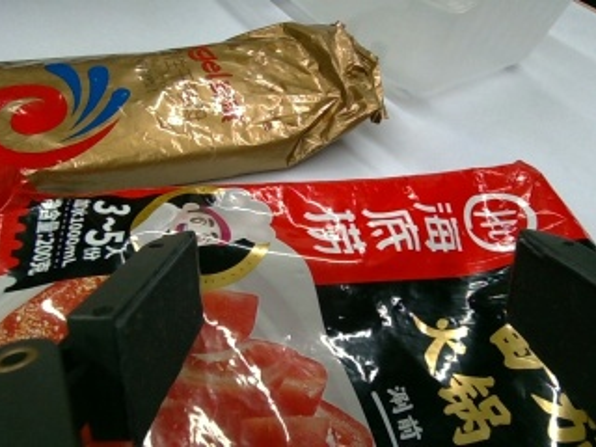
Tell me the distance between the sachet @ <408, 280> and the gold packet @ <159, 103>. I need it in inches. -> 4.6 inches
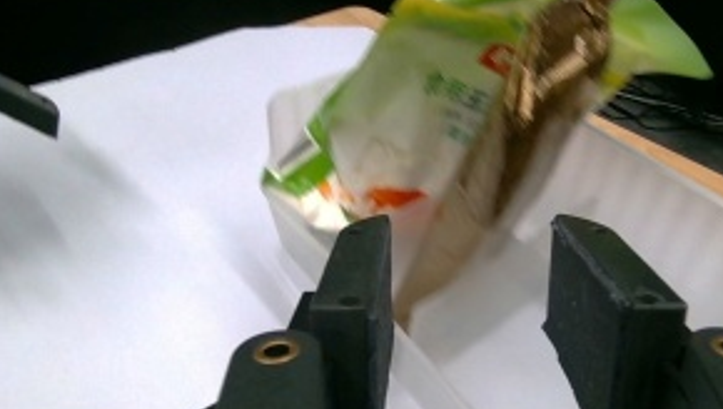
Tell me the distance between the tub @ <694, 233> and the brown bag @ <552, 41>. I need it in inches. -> 5.3 inches
